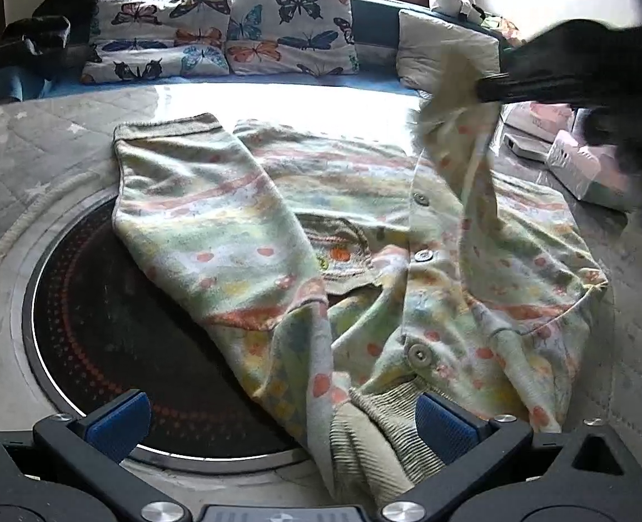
**How far into the scene is the ribbed hem at pixel 376,437, counting from the camera in centimetres? Answer in a sentence.**
The ribbed hem at pixel 376,437 has a depth from the camera of 14.1 cm.

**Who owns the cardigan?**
Can't tell from the photo

**So how far away from us is pixel 70,41 in this picture in centimetres? Answer in a sentence.**
From the look of it, pixel 70,41 is 131.4 cm from the camera.

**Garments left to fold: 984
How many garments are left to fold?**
There are 984 garments left to fold.

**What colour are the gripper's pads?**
Dark blue

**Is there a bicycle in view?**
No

